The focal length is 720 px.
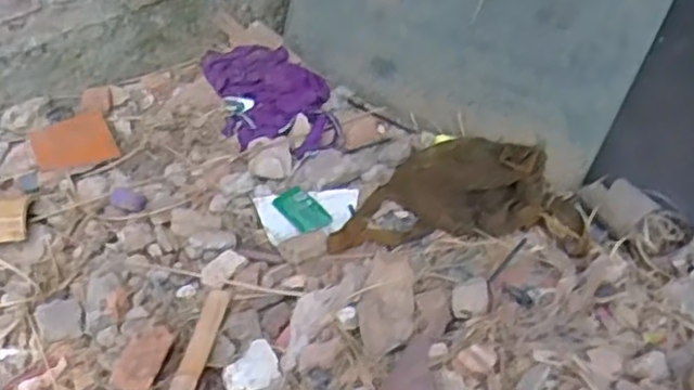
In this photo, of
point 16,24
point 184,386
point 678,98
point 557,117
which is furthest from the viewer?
point 16,24

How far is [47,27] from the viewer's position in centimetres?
126.5

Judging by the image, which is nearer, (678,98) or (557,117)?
(678,98)

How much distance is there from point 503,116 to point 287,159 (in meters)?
0.363

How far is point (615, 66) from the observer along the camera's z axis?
1032 mm

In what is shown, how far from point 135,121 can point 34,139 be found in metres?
0.169

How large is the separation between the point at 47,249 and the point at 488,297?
65.1 centimetres

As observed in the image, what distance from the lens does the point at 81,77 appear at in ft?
4.384

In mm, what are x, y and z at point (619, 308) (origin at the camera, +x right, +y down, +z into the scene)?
(359, 149, 950)

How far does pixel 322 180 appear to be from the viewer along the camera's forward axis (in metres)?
1.158

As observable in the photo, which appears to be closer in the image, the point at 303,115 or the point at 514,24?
the point at 514,24

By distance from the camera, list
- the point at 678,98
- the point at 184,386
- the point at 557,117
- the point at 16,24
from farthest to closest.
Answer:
the point at 16,24 → the point at 557,117 → the point at 678,98 → the point at 184,386

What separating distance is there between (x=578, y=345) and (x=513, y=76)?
444 mm

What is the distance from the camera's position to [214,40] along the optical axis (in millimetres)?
1460

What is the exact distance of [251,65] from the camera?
4.573 feet

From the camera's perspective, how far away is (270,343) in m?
0.956

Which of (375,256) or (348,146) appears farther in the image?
(348,146)

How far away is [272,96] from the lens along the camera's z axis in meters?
1.321

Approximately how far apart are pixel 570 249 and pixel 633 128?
19.7 centimetres

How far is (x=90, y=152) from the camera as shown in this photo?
1.223m

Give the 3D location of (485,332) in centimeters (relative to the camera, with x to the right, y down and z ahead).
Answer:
(17.6, 17.4, 91.5)

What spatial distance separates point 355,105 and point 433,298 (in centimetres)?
49.9

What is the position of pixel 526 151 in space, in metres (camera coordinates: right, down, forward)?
(0.284, -0.069, 1.140)
